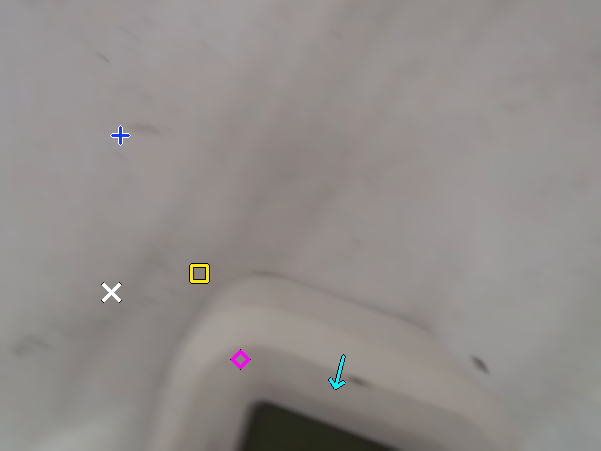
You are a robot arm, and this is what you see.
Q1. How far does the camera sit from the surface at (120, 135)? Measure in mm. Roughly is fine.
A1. About 100 mm

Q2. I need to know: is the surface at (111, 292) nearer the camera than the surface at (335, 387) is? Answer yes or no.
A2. No

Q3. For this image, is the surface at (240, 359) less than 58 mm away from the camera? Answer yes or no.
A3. No

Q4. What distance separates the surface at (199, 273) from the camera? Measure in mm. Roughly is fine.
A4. About 103 mm

